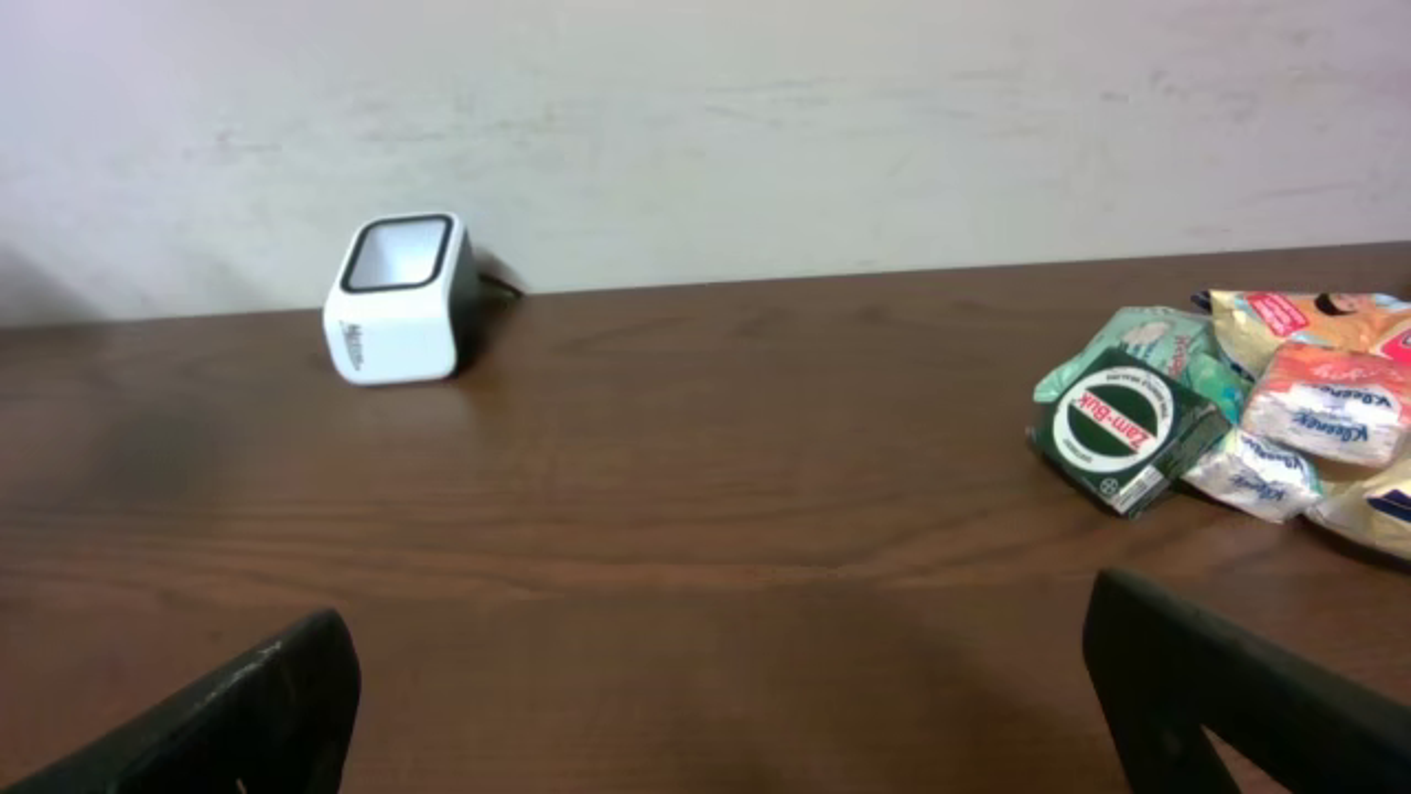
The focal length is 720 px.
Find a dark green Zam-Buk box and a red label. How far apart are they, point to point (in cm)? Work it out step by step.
Dark green Zam-Buk box: pixel (1129, 428), depth ~ 33.1 cm
Red label: pixel (1282, 316), depth ~ 36.1 cm
Difference across the image ~ 11.1 cm
Depth difference = 36.1 - 33.1 = 3.0 cm
Total distance = sqrt(difference across the image**2 + depth difference**2) = sqrt(11.1**2 + 3.0**2) = 11.5 cm
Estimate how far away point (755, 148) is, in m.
0.552
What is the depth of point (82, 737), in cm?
28.0
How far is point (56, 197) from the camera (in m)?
0.606
